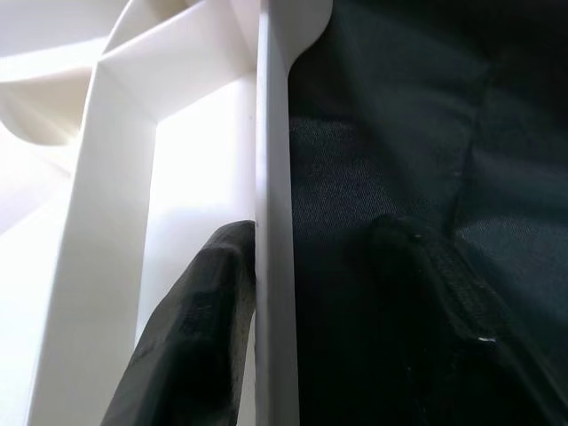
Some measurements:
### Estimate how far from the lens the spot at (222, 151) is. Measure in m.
Close to 0.141 metres.

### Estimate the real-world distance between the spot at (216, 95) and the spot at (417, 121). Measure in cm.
Approximately 8.3 centimetres.

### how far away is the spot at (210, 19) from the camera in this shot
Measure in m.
Close to 0.123 metres.

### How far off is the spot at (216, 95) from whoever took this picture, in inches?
That's 6.0 inches.

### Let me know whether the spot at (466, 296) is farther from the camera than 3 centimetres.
Yep

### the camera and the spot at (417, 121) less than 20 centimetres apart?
Yep

